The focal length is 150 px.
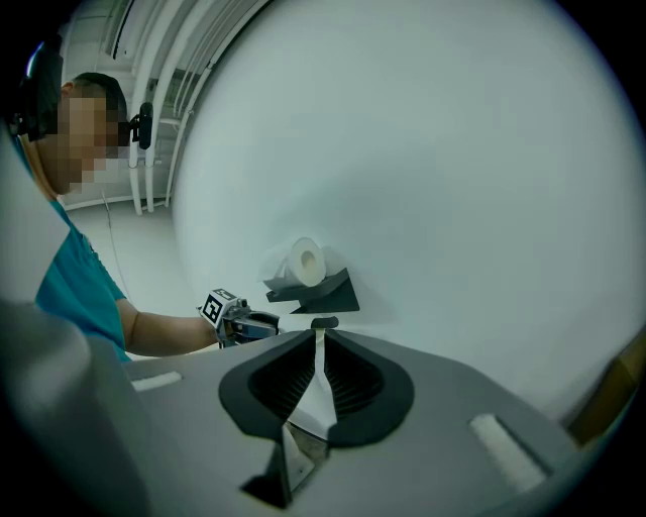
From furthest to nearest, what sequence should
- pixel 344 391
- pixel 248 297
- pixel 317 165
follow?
pixel 248 297, pixel 317 165, pixel 344 391

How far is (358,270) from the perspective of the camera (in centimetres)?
28.9

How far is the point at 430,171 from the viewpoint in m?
0.189

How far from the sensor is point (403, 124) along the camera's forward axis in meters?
0.190

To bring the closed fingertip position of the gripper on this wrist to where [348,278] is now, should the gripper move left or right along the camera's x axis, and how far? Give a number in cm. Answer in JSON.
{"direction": "right", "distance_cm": 6.0}

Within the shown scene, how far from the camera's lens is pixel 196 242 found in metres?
0.883

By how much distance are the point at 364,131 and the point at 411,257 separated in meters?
0.240

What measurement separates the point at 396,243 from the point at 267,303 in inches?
16.97

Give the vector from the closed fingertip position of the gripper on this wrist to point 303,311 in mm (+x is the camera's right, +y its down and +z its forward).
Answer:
(-43, 95, 280)

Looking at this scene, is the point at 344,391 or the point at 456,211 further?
the point at 456,211

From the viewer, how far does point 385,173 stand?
228 mm

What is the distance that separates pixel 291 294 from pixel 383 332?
0.660 ft

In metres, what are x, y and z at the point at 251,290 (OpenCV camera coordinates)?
(-0.262, 0.130, 0.531)

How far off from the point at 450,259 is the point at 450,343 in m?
0.162

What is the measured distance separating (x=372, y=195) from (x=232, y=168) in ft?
1.727

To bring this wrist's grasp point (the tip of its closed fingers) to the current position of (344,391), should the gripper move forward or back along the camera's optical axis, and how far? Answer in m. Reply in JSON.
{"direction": "back", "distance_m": 0.031}

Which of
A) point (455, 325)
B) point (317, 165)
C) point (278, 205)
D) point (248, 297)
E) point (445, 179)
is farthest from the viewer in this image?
point (248, 297)

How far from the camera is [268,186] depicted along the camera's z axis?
1.253 feet

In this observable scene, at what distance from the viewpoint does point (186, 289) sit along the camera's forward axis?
1.489 meters

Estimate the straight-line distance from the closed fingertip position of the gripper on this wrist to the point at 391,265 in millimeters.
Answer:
198

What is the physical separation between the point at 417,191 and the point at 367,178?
87 mm

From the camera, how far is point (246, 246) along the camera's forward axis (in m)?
0.493

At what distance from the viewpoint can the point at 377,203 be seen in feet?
0.811

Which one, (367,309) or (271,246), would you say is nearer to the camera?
(367,309)

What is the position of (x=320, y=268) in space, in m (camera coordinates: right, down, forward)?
(-0.004, 0.026, 0.305)

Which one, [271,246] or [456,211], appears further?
[271,246]

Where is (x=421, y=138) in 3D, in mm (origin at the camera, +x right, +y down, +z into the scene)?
(158, -186, 182)
